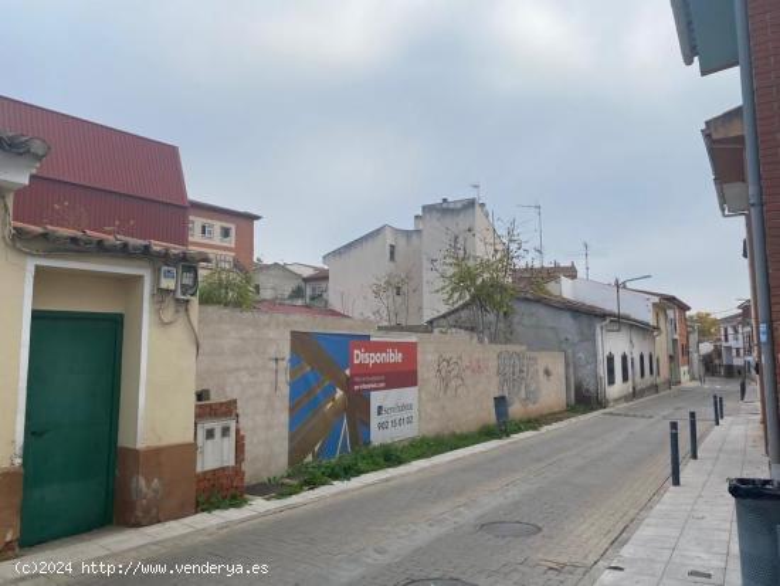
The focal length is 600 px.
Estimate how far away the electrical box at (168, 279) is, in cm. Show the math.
Edges: (167, 265), (167, 290)
Actual size ≈ 30.7 cm
Apparent size = 290 - 265 = 25 px
Depth = focal length × actual size / apparent size = 600 × 30.7 / 25 = 736.8 cm
